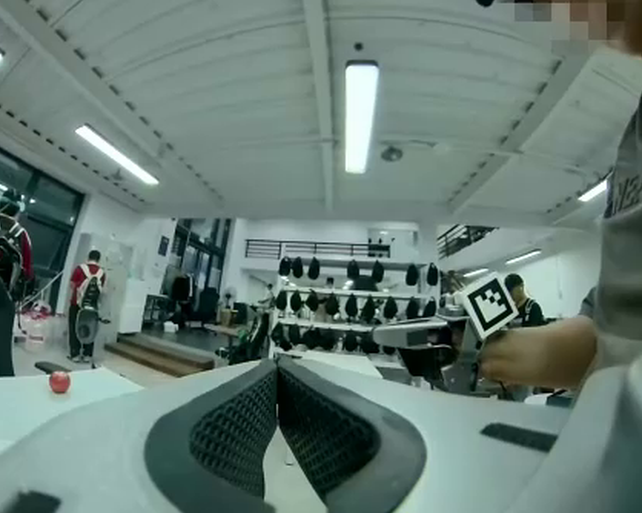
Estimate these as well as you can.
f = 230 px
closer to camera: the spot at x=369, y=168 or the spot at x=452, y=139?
the spot at x=452, y=139
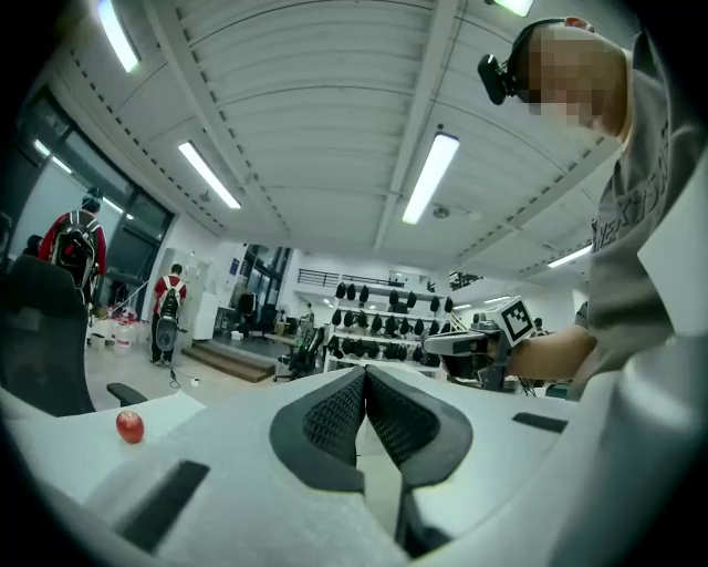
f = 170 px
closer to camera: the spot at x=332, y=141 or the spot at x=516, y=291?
the spot at x=332, y=141
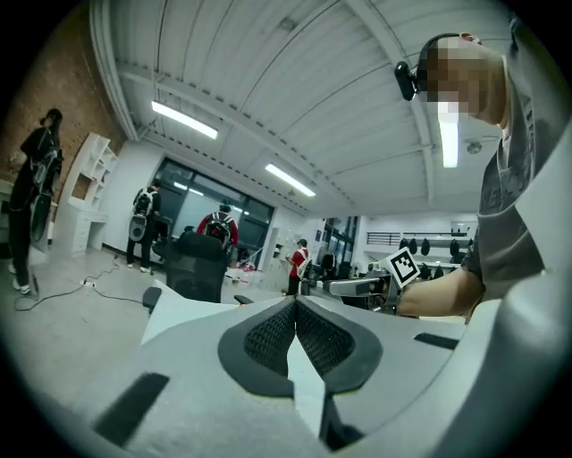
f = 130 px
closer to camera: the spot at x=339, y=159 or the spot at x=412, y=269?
the spot at x=412, y=269
